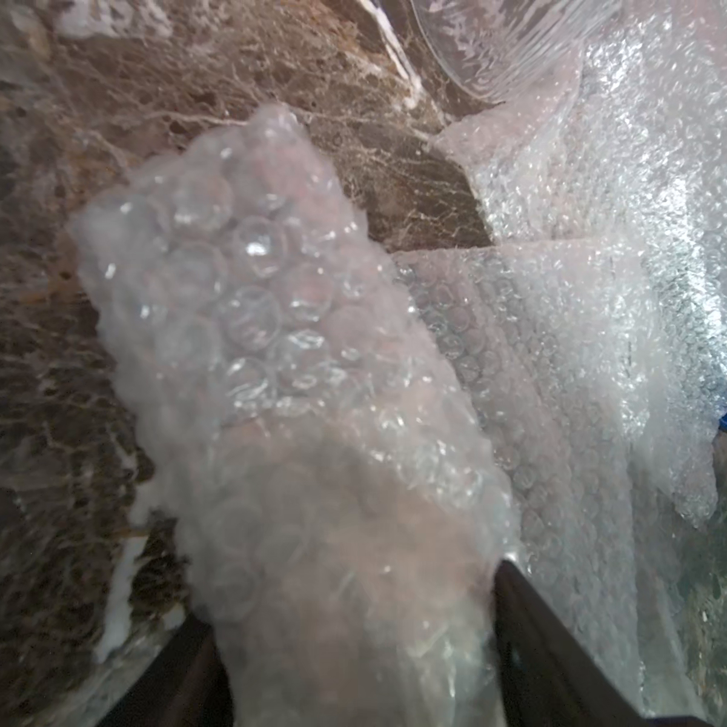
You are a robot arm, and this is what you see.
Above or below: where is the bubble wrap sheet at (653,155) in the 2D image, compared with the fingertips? above
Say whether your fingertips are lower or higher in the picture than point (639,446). lower
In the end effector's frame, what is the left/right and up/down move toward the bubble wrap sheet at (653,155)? right by 18.8 centimeters, then up by 7.6 centimeters
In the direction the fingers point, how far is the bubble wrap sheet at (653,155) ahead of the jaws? 22.9 centimeters
